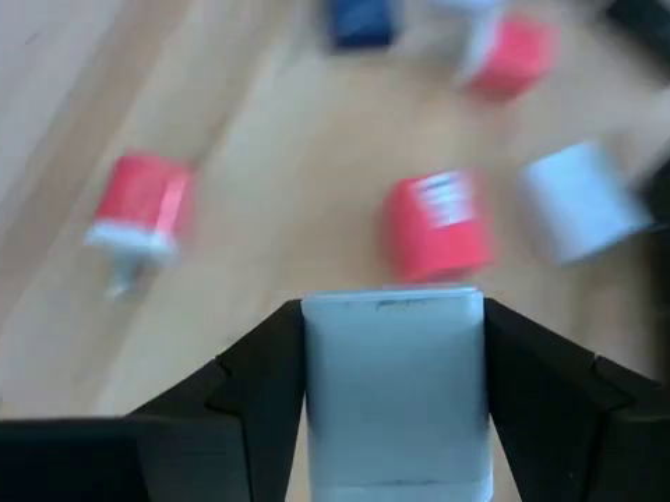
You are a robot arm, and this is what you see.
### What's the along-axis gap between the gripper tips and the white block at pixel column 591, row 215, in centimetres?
9.4

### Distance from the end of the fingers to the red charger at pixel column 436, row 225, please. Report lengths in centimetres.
7.3

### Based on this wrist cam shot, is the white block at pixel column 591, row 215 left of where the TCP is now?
No

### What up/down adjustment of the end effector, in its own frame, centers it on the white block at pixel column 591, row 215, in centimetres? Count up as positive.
+0.1

